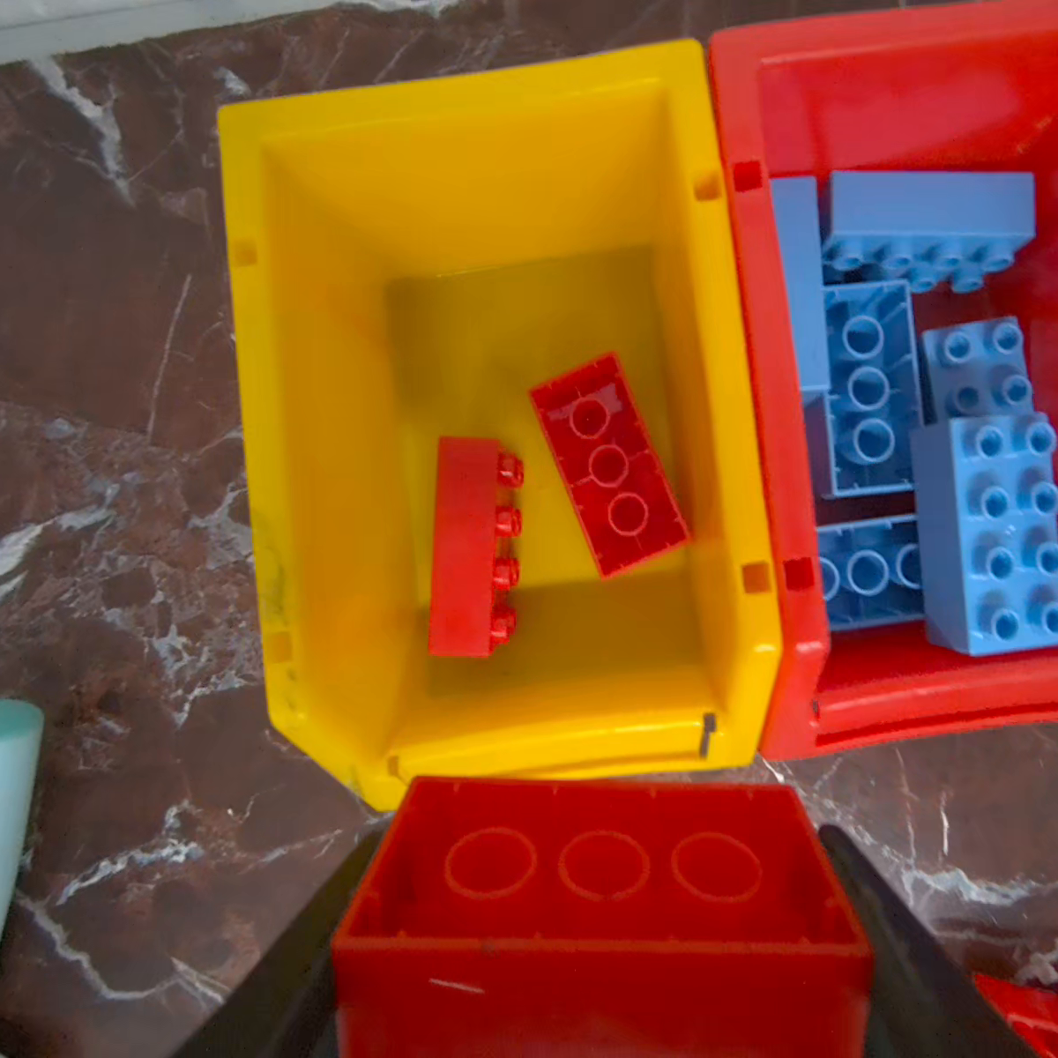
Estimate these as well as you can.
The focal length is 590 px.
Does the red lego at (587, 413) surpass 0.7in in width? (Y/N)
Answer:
Y.
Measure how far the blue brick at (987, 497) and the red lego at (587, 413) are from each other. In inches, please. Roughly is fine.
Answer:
5in.
